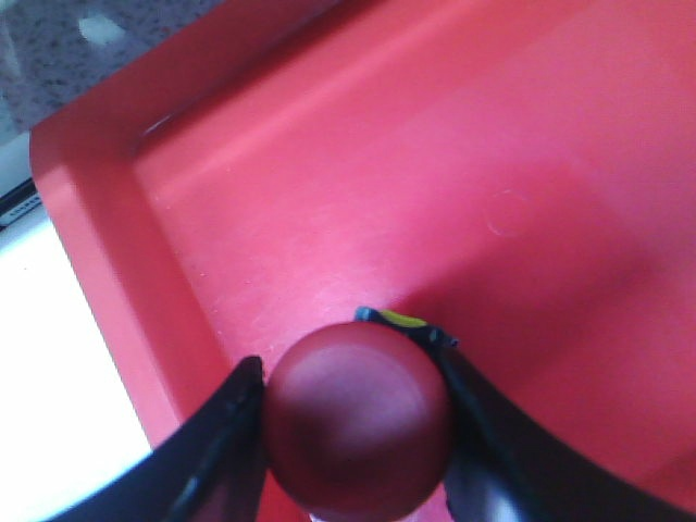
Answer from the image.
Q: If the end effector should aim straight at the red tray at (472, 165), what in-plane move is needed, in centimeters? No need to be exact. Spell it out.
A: Four centimetres right / three centimetres up.
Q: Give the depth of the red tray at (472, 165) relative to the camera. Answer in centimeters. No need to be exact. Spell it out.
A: Twenty centimetres.
